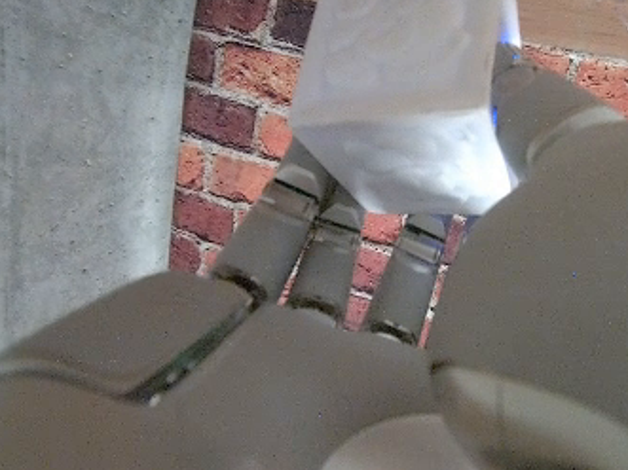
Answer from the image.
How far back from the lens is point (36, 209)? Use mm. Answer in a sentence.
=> Point (36, 209) has a depth from the camera of 619 mm.
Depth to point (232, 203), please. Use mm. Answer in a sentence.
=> The range from the camera to point (232, 203) is 680 mm.
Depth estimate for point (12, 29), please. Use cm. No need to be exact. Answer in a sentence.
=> Point (12, 29) appears at a camera distance of 55 cm.
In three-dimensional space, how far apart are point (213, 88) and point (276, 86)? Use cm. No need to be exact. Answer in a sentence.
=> The distance from point (213, 88) to point (276, 86) is 10 cm.
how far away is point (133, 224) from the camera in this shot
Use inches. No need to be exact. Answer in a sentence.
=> Point (133, 224) has a depth from the camera of 30 in.
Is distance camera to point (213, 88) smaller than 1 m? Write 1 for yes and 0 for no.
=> 1
